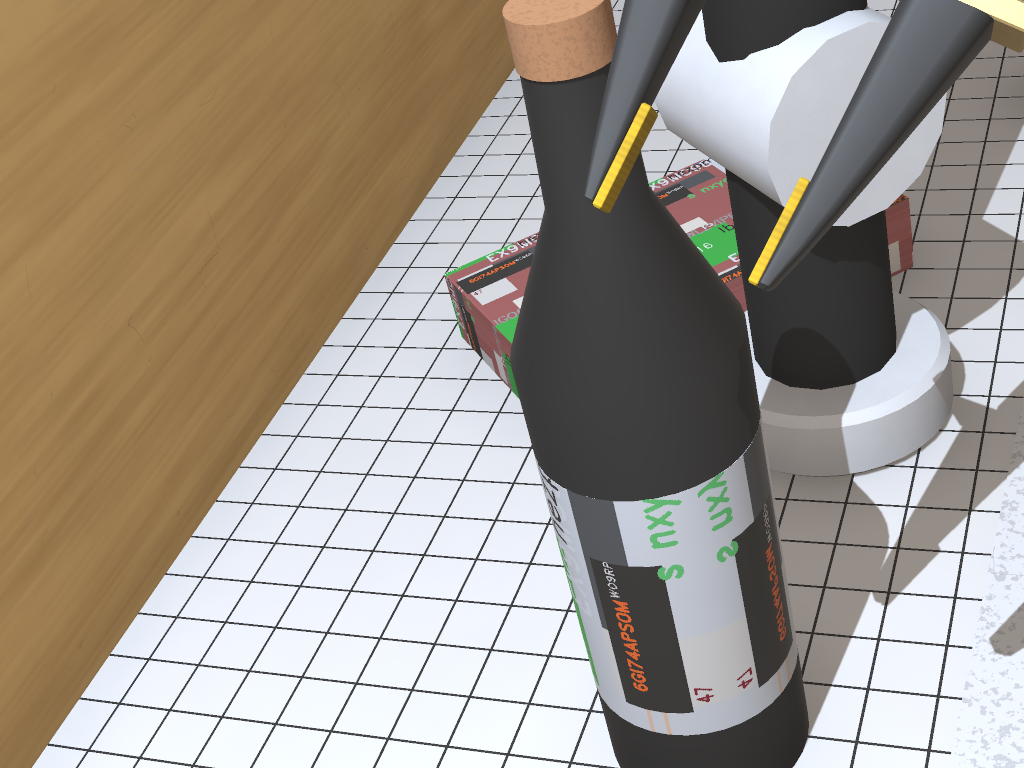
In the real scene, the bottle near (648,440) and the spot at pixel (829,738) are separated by 18.0 cm, point to point.
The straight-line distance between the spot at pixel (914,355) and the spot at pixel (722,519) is 24.1 cm.
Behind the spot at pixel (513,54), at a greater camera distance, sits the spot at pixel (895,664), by 17.3 cm.
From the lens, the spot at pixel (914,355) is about 71.2 cm away.
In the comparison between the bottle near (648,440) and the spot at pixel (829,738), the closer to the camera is the bottle near (648,440).
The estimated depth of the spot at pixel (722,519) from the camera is 50.7 cm.
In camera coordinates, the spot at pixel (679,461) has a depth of 48.8 cm.
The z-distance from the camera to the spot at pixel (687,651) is 53.4 cm.
